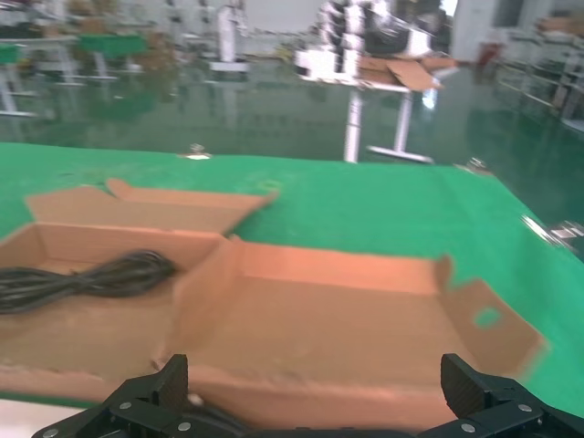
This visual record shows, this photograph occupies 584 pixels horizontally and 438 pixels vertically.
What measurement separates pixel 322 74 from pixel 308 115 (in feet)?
6.44

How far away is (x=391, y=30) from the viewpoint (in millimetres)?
1587

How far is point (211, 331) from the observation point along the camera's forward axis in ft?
0.98

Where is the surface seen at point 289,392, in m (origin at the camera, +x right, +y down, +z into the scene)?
(-0.003, 0.113, 0.235)

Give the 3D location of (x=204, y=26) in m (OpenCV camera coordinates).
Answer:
(-1.171, -2.555, 4.664)

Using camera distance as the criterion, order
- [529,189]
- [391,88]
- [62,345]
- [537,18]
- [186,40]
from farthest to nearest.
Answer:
[186,40] → [537,18] → [529,189] → [391,88] → [62,345]

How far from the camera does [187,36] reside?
4.73m

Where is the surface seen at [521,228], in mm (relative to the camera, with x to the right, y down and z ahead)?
(327, 11, 510)

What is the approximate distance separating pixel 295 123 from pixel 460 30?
2.98 metres

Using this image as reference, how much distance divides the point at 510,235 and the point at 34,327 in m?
0.58

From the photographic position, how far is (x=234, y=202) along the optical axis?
57.5cm

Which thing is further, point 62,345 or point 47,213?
point 47,213

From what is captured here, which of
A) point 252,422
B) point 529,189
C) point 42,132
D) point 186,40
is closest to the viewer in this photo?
point 252,422

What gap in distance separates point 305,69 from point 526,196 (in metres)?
1.53

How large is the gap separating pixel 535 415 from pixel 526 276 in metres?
0.38

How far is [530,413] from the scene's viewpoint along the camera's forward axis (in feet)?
0.31

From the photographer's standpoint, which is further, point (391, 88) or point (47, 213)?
point (391, 88)

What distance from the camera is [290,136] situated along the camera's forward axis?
3.10m

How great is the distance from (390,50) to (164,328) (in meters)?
1.61

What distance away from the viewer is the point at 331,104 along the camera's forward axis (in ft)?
12.85

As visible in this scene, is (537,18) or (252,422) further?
(537,18)

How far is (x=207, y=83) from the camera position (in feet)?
15.10

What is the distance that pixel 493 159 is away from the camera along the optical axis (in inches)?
103.92
